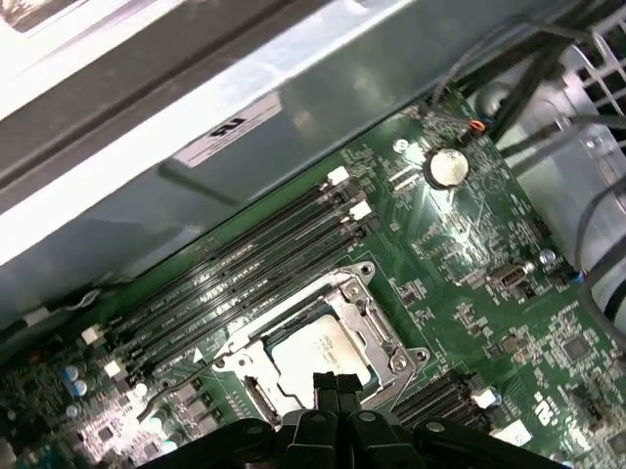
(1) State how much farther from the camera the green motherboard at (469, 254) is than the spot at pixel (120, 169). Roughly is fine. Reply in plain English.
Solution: Along the optical axis, the green motherboard at (469, 254) is offset behind the spot at pixel (120, 169) by 6 in.
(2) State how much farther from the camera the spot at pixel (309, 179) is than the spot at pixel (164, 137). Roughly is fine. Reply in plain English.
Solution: Along the optical axis, the spot at pixel (309, 179) is offset behind the spot at pixel (164, 137) by 6 in.
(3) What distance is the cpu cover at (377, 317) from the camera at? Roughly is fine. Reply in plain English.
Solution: The camera's distance to the cpu cover at (377, 317) comes out to 8 in.
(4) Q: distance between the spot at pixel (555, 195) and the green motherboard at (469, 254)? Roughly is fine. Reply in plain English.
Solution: The estimated distance from the green motherboard at (469, 254) to the spot at pixel (555, 195) is 3 in.
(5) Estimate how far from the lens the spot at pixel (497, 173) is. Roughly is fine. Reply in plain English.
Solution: The depth of the spot at pixel (497, 173) is 8 in.
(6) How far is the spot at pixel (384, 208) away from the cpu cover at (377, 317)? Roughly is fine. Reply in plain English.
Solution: The spot at pixel (384, 208) and the cpu cover at (377, 317) sit about 2 in from each other.
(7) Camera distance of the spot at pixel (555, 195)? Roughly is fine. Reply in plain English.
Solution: Looking through the camera, the spot at pixel (555, 195) is about 9 in away.
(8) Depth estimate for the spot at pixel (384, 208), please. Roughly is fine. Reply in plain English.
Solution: From the lens, the spot at pixel (384, 208) is about 8 in away.
